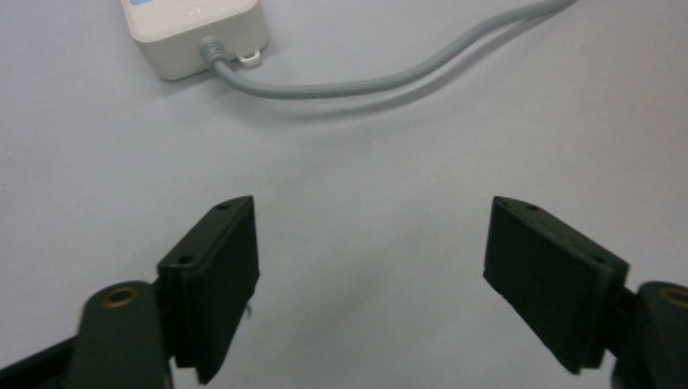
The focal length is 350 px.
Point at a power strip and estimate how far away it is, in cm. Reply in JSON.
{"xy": [171, 23], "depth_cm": 18.4}
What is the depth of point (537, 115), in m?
0.18
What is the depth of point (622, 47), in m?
0.21
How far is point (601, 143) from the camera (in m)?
0.18
